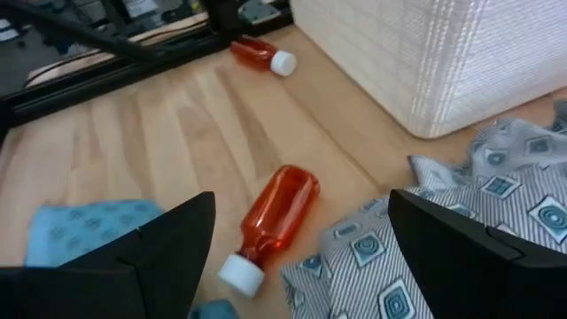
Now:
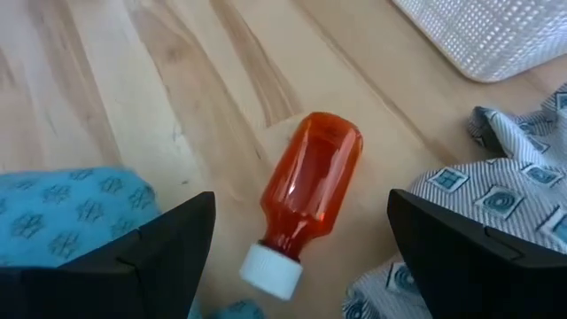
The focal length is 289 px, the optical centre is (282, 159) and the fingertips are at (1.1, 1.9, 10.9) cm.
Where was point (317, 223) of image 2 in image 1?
[278, 241]
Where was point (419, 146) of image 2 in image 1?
[371, 188]
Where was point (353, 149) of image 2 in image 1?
[311, 190]
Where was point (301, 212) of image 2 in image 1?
[268, 233]
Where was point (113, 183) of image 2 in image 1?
[143, 207]
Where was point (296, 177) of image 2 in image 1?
[266, 210]
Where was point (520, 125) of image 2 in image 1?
[453, 168]
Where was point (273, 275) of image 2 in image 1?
[242, 276]
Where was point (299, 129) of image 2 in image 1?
[273, 177]
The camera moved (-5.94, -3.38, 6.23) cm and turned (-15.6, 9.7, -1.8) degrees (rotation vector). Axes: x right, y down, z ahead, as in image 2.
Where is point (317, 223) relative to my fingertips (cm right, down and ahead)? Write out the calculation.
In image 1: (278, 241)
Lens distortion: small
Corrected for the turn = (278, 241) rotated by (15.6, -9.7, 1.8) degrees = (228, 160)
Disparity in x = 228 − 317 = -89 px
Pixels from centre = 228 − 282 = -54 px
Depth = (focal length × move right − pixels from centre × move ahead) / disparity = (289 × (-5.94) − (-54) × 6.23) / (-89) = (-1716.66 − (-336.42)) / (-89) = -1380.24 / (-89) = 15.5 cm
Right of the camera = (x − centre x) × depth / focal length = (317 − 282) × 15.5 / 289 = 1.9 cm
Down from the camera = (y − centre y) × depth / focal length = (223 − 159) × 15.5 / 289 = 3.4 cm
Offset = (right, down, depth) − fingertips = (1.9, 3.4, 15.5) − (1.1, 1.9, 10.9) = (0.8, 1.5, 4.6) cm
Would the fingertips close on that exact spot? no
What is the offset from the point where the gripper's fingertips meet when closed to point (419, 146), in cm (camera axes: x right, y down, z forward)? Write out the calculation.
In image 1: (371, 188)
Lens distortion: small
Corrected for the turn = (371, 188) rotated by (15.6, -9.7, 1.8) degrees = (320, 111)
Disparity in x = 320 − 419 = -99 px
Pixels from centre = 320 − 282 = 38 px
Depth = (focal length × move right − pixels from centre × move ahead) / disparity = (289 × (-5.94) − 38 × 6.23) / (-99) = (-1716.66 − 236.74) / (-99) = -1953.4 / (-99) = 19.7 cm
Right of the camera = (x − centre x) × depth / focal length = (419 − 282) × 19.7 / 289 = 9.3 cm
Down from the camera = (y − centre y) × depth / focal length = (146 − 159) × 19.7 / 289 = -0.9 cm
Offset = (right, down, depth) − fingertips = (9.3, -0.9, 19.7) − (1.1, 1.9, 10.9) = (8.2, -2.8, 8.8) cm
Would the fingertips close on that exact spot? no
